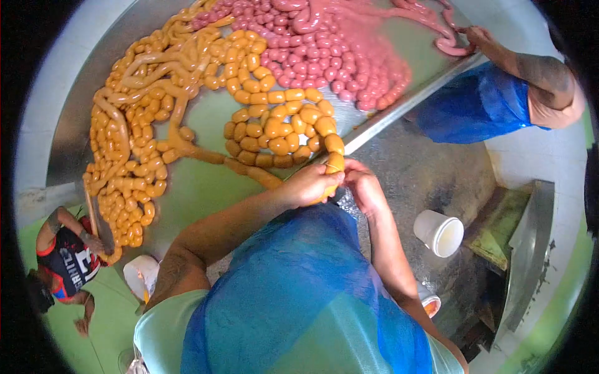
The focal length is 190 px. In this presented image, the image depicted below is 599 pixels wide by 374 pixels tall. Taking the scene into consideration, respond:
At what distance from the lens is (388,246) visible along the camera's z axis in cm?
36.8

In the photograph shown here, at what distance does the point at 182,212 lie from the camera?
0.53 metres

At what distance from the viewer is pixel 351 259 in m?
0.30

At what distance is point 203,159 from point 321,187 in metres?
0.37

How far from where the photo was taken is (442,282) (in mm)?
1613

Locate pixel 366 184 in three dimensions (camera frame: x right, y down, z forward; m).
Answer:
(0.116, -0.015, 0.365)

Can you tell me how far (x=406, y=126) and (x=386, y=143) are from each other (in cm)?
22.5

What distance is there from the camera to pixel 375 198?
0.37 m

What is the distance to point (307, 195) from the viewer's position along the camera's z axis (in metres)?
0.32

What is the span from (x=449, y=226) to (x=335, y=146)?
1.25 metres

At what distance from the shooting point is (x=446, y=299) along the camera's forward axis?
1.65 m

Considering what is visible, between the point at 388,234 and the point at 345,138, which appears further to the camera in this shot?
the point at 345,138

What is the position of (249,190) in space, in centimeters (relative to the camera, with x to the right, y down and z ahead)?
(-16.0, -0.2, 51.2)

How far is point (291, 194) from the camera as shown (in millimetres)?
313

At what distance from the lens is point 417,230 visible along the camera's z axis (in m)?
1.38

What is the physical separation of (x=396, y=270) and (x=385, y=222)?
0.11m

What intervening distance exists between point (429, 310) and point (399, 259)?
5.686 ft

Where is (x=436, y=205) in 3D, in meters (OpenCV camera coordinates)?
(1.174, 0.129, 1.462)

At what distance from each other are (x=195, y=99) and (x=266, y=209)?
453 millimetres

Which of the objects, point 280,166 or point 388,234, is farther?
point 280,166
